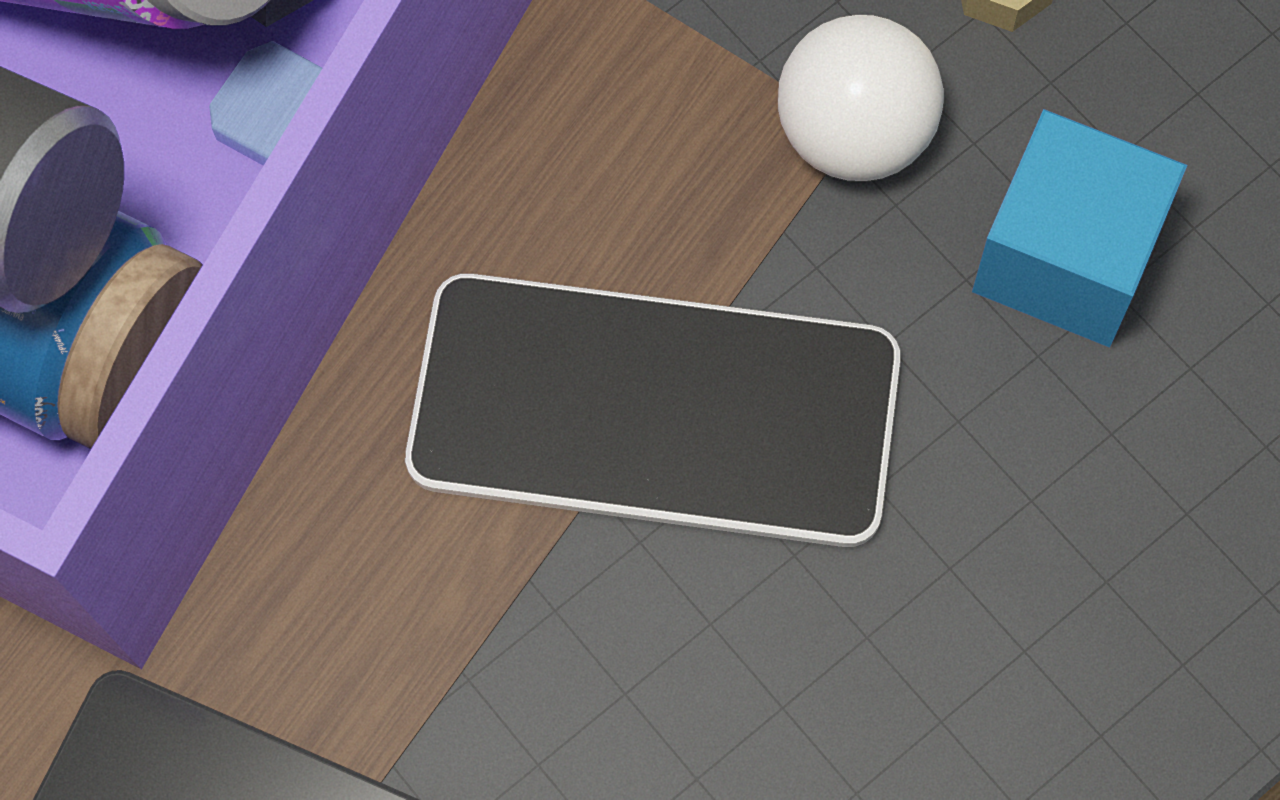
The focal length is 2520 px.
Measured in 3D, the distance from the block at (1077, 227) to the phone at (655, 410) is 153 mm.
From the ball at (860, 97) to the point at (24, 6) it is 308 mm.
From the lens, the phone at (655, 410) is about 853 mm away.
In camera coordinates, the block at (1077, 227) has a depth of 827 mm.
